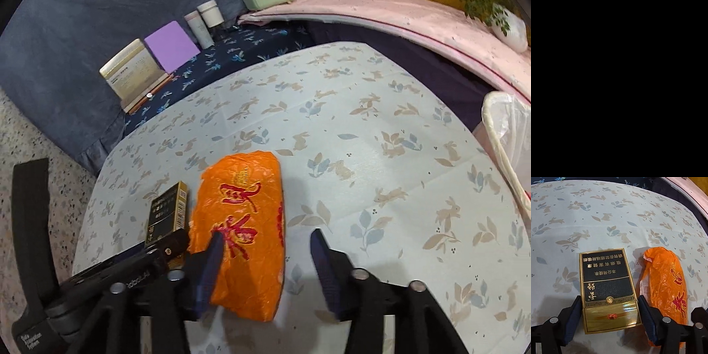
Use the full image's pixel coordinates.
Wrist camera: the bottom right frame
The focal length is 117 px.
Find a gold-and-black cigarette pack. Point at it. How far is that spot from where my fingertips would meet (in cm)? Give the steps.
Where the fingertips would meet: pixel (609, 297), depth ≈ 13.1 cm
Gold-and-black cigarette pack: pixel (608, 289), depth ≈ 11.5 cm
Forward = object depth − fingertip depth = 11.5 − 13.1 = -1.6 cm
Right of the fingertips ≈ -0.1 cm
Down from the fingertips ≈ -1.2 cm
Total distance = √(forward² + right² + down²) = √((-1.6)² + (-0.1)² + (-1.2)²) = 2.0 cm
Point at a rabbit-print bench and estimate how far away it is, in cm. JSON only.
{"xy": [533, 238], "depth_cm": 15.1}
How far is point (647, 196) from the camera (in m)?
0.274
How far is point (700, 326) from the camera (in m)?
0.058
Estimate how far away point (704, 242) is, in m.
0.245
